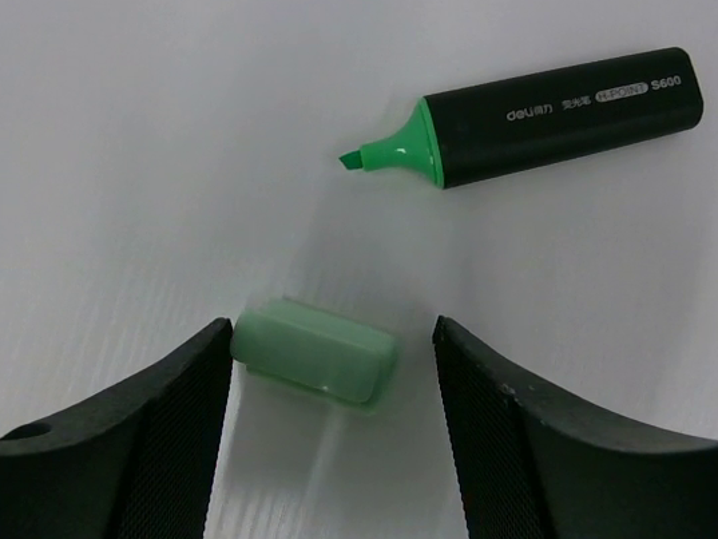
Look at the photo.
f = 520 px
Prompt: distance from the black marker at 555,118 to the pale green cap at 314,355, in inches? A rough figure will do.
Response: Estimated: 4 in.

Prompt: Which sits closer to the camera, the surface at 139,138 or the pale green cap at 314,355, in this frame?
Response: Should be the pale green cap at 314,355.

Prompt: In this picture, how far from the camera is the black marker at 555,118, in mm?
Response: I'd say 143 mm.

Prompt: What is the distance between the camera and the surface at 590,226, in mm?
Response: It's roughly 153 mm from the lens.

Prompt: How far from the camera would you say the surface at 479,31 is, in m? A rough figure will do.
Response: 0.16 m or so.

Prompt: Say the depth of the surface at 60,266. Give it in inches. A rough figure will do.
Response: Around 7 in.

